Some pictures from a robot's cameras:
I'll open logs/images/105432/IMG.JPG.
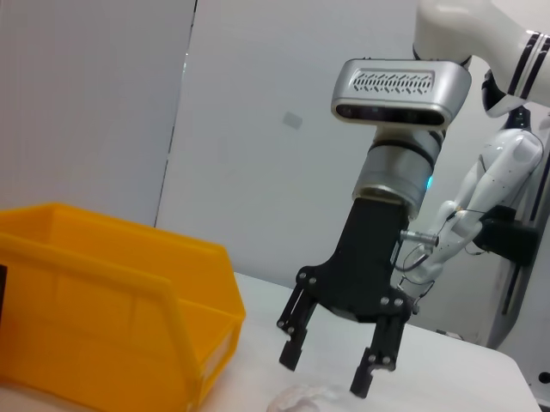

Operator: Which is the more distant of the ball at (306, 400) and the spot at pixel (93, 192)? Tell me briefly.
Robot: The spot at pixel (93, 192), I'd say.
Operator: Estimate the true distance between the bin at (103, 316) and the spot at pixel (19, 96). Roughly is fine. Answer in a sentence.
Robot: I get 28 cm.
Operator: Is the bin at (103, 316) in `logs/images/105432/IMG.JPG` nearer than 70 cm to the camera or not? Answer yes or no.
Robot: yes
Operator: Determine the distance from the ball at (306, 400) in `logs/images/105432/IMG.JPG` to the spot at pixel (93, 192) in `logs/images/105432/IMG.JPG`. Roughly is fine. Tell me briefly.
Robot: Somewhere around 45 cm.
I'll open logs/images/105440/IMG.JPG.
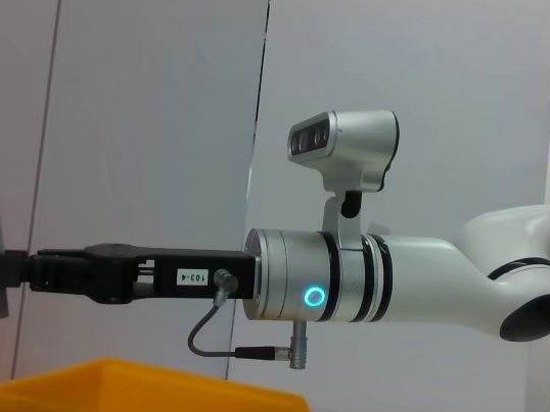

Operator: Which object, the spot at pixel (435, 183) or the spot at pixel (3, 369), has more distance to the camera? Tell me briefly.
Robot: The spot at pixel (435, 183).
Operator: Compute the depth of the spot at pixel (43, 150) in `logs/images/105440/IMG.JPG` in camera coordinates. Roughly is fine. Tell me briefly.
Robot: 55 cm from the camera.
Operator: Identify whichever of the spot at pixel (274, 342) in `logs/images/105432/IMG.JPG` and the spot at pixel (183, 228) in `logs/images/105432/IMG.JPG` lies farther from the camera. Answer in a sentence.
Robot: The spot at pixel (183, 228) in `logs/images/105432/IMG.JPG`, it's more distant.
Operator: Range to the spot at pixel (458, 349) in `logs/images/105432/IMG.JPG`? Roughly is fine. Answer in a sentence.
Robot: The camera is 73 cm from the spot at pixel (458, 349) in `logs/images/105432/IMG.JPG`.
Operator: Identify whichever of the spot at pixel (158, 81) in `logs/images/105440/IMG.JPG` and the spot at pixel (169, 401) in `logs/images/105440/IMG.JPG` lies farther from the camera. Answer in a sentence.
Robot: My answer is the spot at pixel (158, 81) in `logs/images/105440/IMG.JPG`.
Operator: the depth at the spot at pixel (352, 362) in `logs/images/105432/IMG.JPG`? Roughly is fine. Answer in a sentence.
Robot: The camera is 60 cm from the spot at pixel (352, 362) in `logs/images/105432/IMG.JPG`.
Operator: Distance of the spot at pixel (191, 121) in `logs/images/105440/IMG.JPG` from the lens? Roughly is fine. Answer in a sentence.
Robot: I'd say 76 cm.
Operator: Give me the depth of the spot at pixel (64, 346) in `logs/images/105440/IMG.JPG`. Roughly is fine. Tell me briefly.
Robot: 59 cm or so.
